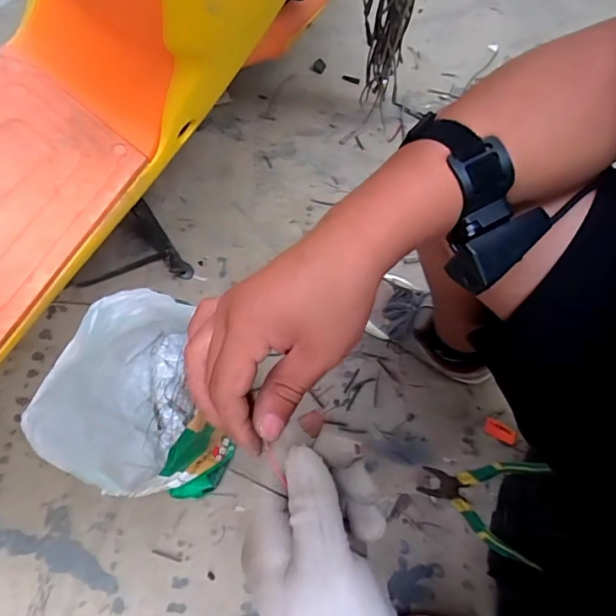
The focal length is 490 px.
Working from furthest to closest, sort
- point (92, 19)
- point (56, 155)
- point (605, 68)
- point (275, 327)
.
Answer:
point (56, 155)
point (92, 19)
point (605, 68)
point (275, 327)

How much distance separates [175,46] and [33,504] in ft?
2.227

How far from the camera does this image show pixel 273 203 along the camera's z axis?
92.5cm

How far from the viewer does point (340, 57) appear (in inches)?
42.78

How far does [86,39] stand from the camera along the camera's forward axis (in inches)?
22.66

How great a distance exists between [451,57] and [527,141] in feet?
2.876

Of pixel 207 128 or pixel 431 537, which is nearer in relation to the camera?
pixel 431 537

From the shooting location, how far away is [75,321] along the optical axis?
2.792 ft

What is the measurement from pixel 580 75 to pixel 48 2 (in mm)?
548

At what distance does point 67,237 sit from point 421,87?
0.774m

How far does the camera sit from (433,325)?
2.362ft

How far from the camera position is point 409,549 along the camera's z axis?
28.81 inches

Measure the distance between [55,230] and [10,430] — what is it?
14.07 inches

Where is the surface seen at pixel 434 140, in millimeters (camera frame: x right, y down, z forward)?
(77, -102, 300)

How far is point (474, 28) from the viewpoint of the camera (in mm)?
1091

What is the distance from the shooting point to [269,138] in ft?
3.210

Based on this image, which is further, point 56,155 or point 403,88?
point 403,88

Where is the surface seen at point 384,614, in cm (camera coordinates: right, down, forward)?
(3.5, 14.2, 23.3)

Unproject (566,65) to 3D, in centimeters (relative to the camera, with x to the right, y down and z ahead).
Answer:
(16.1, -15.1, 30.5)

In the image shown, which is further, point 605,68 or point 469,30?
point 469,30

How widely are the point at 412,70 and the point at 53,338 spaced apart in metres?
0.882

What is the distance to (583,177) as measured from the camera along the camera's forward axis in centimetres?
33.5

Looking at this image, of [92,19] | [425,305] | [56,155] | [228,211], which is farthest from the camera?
[228,211]
